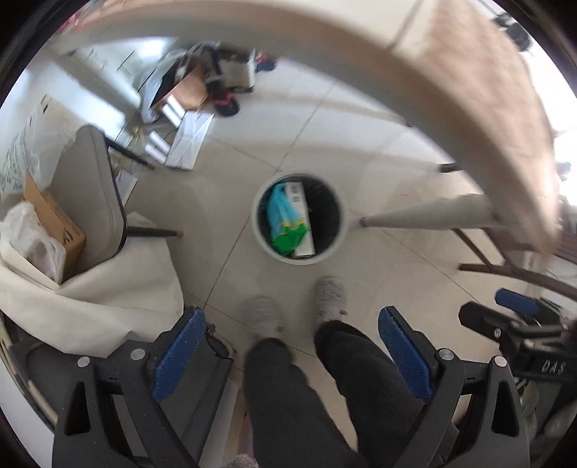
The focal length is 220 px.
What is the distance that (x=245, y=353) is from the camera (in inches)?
32.92

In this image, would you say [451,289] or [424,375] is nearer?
[424,375]

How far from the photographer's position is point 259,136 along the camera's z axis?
32.35 inches

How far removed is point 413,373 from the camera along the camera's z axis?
0.234 ft

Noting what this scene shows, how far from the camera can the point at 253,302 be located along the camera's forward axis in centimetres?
82.8

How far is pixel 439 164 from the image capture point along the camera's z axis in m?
0.881

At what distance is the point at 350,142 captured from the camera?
0.847m

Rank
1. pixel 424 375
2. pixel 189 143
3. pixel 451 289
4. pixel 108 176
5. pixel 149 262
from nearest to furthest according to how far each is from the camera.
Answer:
pixel 424 375, pixel 108 176, pixel 149 262, pixel 189 143, pixel 451 289

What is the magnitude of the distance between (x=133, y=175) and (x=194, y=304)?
630mm

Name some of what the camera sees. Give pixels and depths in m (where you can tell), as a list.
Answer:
- bin (338, 230): 0.595 m
- table leg (426, 216): 0.441 m
- bag (285, 225): 0.525 m
- carton (54, 223)
- chair (94, 194)
- long box (305, 239): 0.561 m

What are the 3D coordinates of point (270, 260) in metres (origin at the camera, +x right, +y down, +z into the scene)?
(-0.075, 0.058, 0.836)

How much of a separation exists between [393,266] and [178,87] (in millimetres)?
1159

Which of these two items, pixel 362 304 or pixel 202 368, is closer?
pixel 202 368

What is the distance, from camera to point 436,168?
2.886ft

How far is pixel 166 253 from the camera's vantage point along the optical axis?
26.50 inches

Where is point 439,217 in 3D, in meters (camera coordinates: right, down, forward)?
(0.318, -0.060, 0.394)

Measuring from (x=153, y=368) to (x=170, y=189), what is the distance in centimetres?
90.6

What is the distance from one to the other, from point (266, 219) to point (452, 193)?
958mm
